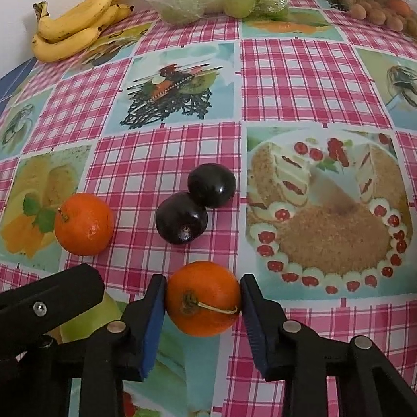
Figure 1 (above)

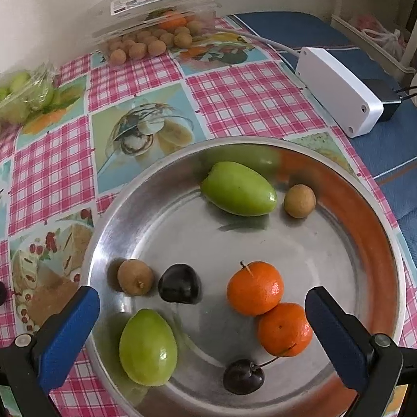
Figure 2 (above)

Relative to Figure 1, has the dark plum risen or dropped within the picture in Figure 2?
Dropped

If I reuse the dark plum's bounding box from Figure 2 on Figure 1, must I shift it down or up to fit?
Up

